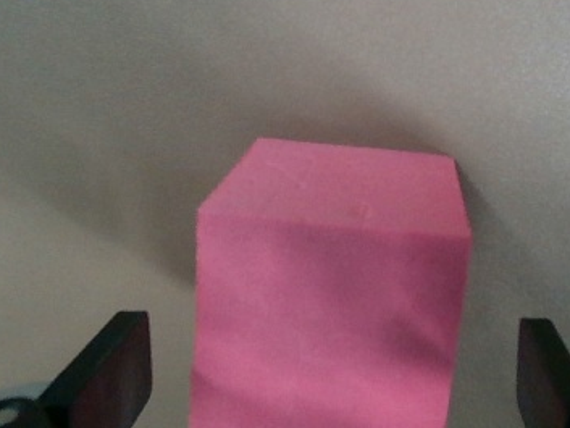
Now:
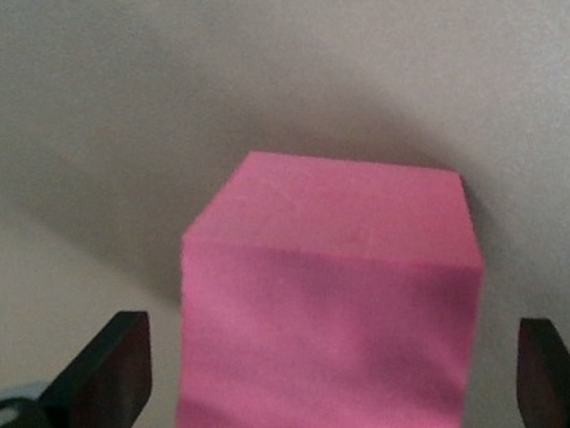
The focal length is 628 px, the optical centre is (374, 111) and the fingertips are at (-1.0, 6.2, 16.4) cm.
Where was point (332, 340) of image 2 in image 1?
[333, 305]
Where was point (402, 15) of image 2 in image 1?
[399, 9]
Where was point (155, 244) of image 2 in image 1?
[166, 223]
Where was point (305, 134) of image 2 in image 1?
[309, 122]
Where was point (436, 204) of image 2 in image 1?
[431, 184]
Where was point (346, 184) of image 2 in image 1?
[346, 167]
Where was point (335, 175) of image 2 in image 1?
[336, 158]
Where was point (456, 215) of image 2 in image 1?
[449, 194]
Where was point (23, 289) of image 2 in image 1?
[36, 265]
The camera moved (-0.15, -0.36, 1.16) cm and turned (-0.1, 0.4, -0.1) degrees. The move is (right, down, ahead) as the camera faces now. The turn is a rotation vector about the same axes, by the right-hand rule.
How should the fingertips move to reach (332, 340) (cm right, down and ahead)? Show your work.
Same point in image 1: (333, 305)
Lens distortion: small
With the camera's turn undone = (333, 305) rotated by (0.1, -0.4, 0.1) degrees = (328, 304)
Shift in y = 304 - 340 = -36 px
Pixels from centre = 304 - 111 = 193 px
Depth = (focal length * move down - pixels from centre * move ahead) / shift = (628 * (-0.36) - 193 * 1.16) / (-36) = (-226.08 - 223.88) / (-36) = -449.96 / (-36) = 12.5 cm
Right of the camera = (x - centre x) * depth / focal length = (332 - 374) * 12.5 / 628 = -0.8 cm
Down from the camera = (y - centre y) * depth / focal length = (340 - 111) * 12.5 / 628 = 4.6 cm
From the fingertips = (right, down, depth) - fingertips = (-0.8, 4.6, 12.5) - (-1.0, 6.2, 16.4) = (0.2, -1.6, -3.9) cm
Is that point where the fingertips would close? no
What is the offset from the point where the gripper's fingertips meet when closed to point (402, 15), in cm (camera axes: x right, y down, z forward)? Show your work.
Same point in image 1: (399, 9)
Lens distortion: small
With the camera's turn undone = (399, 9) rotated by (0.1, -0.4, 0.1) degrees = (395, 8)
Shift in x = 395 - 402 = -7 px, too small to triangulate
Depth ≈ 16.8 cm
Right of the camera = (x - centre x) * depth / focal length = (402 - 374) * 16.8 / 628 = 0.7 cm
Down from the camera = (y - centre y) * depth / focal length = (15 - 111) * 16.8 / 628 = -2.6 cm
From the fingertips = (right, down, depth) - fingertips = (0.7, -2.6, 16.8) - (-1.0, 6.2, 16.4) = (1.7, -8.8, 0.4) cm
Is that point where the fingertips would close? no
